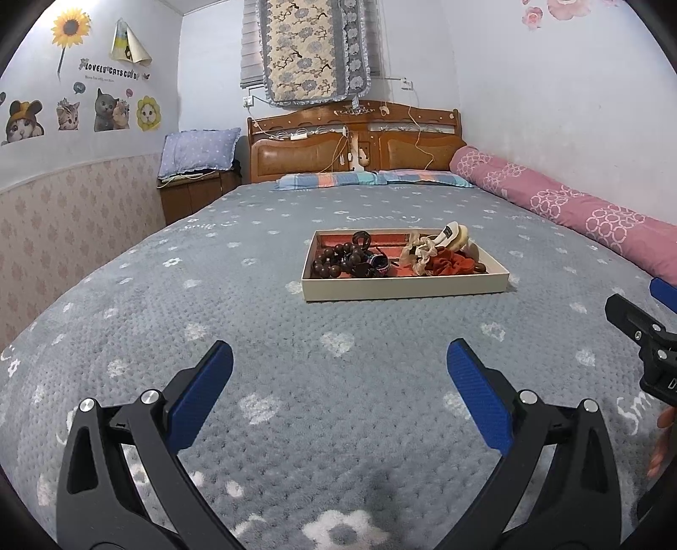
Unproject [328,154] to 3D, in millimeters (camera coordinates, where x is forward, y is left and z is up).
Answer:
(1844, 70, 867)

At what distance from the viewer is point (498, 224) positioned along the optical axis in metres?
0.726

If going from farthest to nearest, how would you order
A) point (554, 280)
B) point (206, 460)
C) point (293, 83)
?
point (293, 83) → point (554, 280) → point (206, 460)

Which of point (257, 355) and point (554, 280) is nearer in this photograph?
point (257, 355)

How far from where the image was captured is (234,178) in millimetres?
1848

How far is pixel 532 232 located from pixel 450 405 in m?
0.717

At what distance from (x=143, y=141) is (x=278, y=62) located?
1223 mm

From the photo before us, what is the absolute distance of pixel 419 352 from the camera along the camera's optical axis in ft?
0.887

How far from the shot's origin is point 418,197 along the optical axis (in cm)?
117.1

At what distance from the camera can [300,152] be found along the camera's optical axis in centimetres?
184.0

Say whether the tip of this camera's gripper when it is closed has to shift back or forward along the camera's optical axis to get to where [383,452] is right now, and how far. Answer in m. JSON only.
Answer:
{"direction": "forward", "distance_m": 0.033}

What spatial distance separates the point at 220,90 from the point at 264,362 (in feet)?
7.904

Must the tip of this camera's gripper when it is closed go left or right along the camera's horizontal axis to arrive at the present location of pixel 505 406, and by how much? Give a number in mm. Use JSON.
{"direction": "right", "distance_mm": 52}

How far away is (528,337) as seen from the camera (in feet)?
0.872

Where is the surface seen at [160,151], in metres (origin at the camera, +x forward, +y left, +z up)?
(1.628, 1.460, 0.971)

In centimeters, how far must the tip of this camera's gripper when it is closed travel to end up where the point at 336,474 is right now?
11.4

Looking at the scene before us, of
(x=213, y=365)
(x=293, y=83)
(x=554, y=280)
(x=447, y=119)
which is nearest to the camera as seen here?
(x=213, y=365)

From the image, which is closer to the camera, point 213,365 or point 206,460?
point 213,365

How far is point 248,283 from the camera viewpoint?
1.397ft

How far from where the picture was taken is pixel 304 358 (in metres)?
0.271

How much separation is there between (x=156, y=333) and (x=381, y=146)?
1.969 meters

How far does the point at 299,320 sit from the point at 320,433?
6.67 inches

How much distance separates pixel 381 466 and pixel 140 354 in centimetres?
29.9

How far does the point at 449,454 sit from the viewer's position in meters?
0.150

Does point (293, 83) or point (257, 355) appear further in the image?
point (293, 83)

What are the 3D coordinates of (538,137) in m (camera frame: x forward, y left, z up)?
(1.000, -1.118, 0.741)

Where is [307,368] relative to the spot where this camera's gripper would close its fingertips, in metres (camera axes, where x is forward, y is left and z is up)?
(0.127, 0.031, -0.068)
